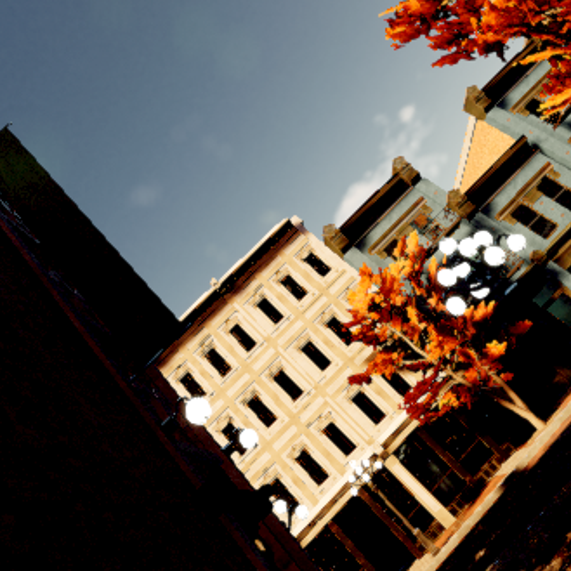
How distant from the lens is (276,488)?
958 inches

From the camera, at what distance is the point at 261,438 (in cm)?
2487

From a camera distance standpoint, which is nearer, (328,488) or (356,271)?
(328,488)

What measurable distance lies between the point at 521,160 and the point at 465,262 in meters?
21.4

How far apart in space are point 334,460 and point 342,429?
1.29 metres

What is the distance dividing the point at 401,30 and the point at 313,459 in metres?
17.0

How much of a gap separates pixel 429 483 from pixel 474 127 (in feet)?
57.6

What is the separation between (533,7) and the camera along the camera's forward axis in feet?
41.6

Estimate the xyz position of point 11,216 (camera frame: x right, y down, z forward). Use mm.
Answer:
(-5453, -1373, 10352)

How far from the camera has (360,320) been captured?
24704 millimetres

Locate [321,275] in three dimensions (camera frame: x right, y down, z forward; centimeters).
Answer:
(160, -64, 2717)

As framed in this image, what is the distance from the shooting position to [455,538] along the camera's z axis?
19449 mm

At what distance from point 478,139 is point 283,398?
1722 cm

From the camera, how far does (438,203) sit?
2698cm

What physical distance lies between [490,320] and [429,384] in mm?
4038

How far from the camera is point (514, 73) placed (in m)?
28.7

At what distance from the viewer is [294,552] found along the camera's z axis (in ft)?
29.1

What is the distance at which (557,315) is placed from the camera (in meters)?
24.7

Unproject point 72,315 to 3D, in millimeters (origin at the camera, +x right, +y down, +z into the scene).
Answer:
(-2896, 382, 7310)
